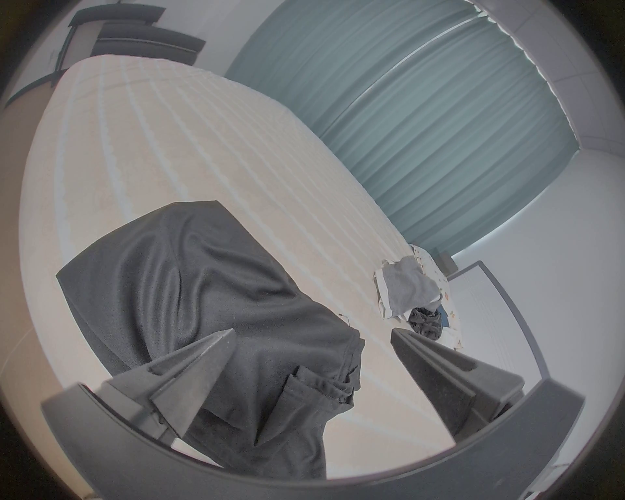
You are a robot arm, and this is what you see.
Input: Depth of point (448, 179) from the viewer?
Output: Approximately 114.1 centimeters
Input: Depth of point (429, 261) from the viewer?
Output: Approximately 100.7 centimeters
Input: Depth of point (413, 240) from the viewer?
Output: Approximately 151.0 centimeters
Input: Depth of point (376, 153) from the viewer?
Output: Approximately 130.7 centimeters
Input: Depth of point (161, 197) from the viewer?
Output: Approximately 15.6 centimeters
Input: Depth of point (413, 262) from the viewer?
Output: Approximately 45.2 centimeters
